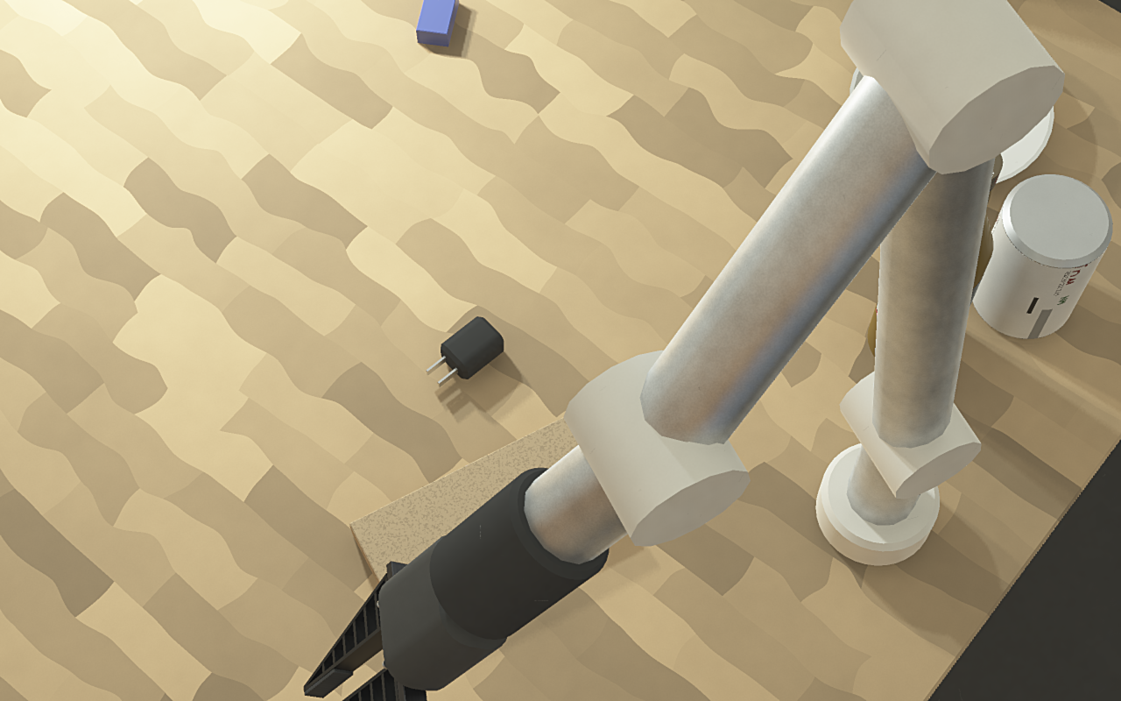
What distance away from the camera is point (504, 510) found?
2.594 ft

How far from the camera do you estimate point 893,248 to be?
2.549 ft

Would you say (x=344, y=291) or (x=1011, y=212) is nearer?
(x=1011, y=212)

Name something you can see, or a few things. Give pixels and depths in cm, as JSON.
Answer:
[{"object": "can", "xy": [1042, 255], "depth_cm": 112.2}]

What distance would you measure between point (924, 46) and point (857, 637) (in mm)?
576

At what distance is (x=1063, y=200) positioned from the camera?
44.96 inches

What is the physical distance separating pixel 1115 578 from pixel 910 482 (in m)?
1.035

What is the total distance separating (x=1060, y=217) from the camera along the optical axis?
113.6 centimetres

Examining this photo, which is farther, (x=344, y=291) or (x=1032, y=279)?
(x=344, y=291)

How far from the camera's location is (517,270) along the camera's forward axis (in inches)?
49.06

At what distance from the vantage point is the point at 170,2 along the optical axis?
1362 millimetres

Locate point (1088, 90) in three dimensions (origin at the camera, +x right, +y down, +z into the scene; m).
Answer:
(0.411, -0.202, 1.317)

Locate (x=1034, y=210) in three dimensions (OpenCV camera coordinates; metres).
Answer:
(0.319, -0.094, 1.138)

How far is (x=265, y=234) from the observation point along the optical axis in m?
1.261

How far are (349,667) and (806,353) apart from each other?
1.447ft

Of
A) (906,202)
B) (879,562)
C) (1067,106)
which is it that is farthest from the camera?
(1067,106)

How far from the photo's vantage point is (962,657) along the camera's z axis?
189.4 centimetres

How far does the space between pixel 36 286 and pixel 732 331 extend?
0.709m
